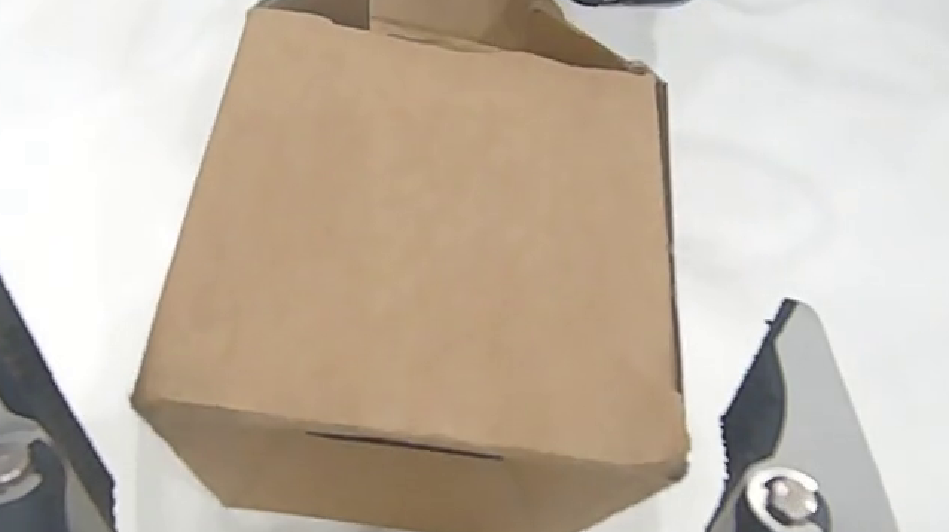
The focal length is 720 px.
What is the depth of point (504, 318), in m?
0.10
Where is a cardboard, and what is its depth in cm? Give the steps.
Pixel: (417, 317)
Edge pixels: (188, 210), (674, 306)
Apparent size = √((674 − 188)² + (306 − 210)²) = 495 px
Real size ≈ 7.5 cm
Distance from the camera = focal length × real size ÷ apparent size = 720 × 7.5 ÷ 495 = 10.9 cm
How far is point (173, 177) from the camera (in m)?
0.21
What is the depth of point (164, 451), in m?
0.17
